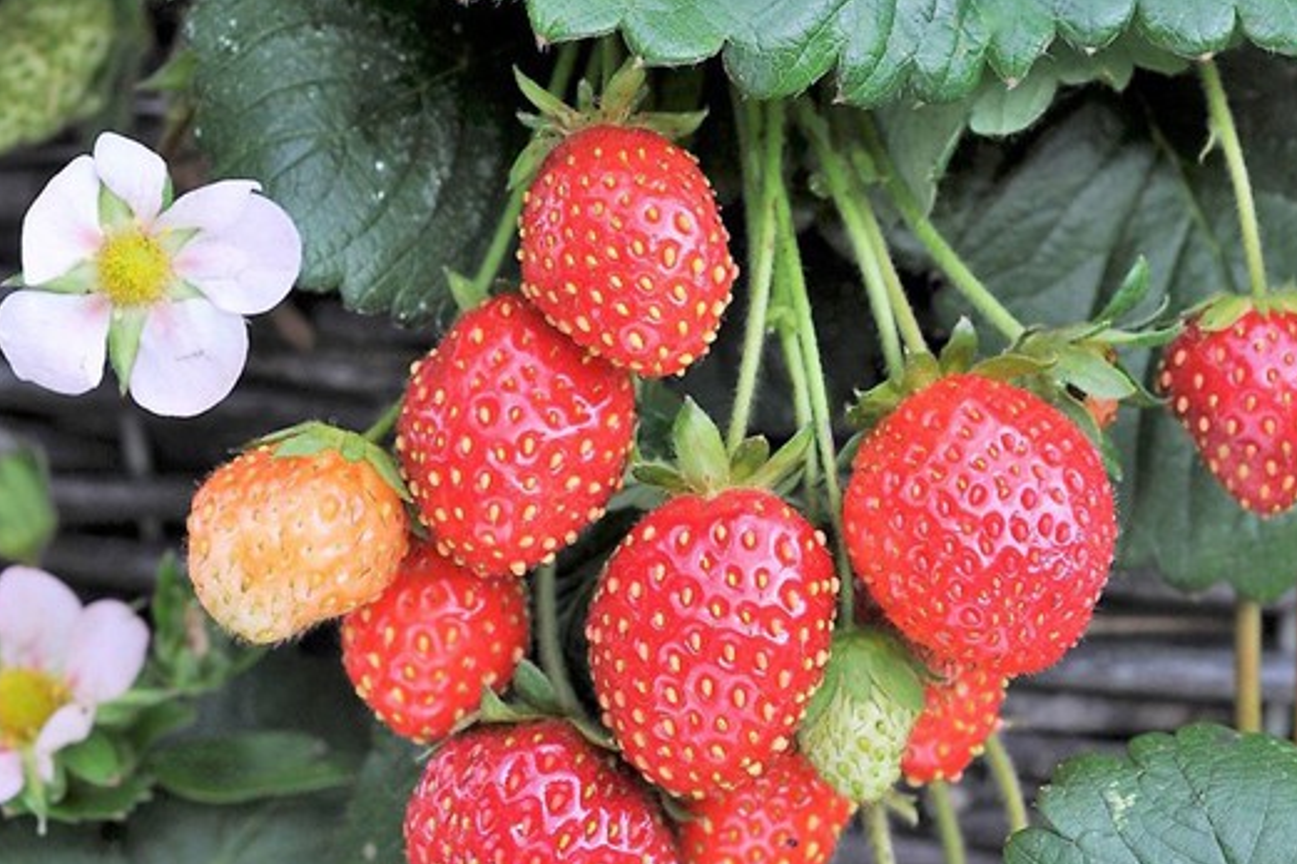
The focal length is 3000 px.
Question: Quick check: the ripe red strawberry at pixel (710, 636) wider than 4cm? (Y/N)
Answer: N

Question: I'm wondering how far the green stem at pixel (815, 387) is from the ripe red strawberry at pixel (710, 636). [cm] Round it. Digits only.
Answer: 3

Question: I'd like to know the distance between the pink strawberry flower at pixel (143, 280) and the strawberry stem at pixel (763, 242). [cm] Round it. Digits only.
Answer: 7

